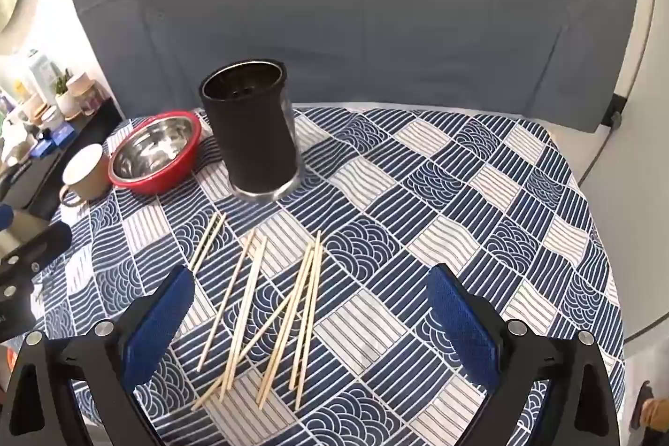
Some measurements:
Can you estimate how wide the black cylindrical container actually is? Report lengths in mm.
97 millimetres
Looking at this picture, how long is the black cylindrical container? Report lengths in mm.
194 millimetres
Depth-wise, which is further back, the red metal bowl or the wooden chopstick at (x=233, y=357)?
the red metal bowl
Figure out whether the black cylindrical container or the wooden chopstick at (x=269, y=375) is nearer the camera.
the wooden chopstick
